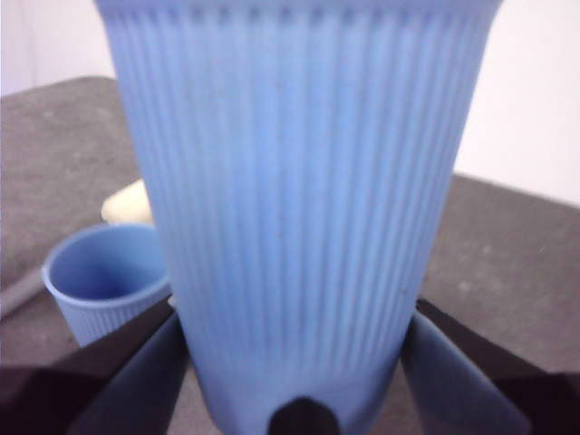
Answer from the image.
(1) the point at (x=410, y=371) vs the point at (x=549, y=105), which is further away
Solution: the point at (x=549, y=105)
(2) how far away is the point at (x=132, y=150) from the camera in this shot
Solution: around 62.0 cm
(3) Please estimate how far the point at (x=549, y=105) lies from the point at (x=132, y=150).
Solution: around 59.9 cm
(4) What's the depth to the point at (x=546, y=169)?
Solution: around 60.2 cm
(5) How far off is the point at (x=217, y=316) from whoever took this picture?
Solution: around 7.6 cm
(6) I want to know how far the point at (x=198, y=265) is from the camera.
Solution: around 7.1 cm
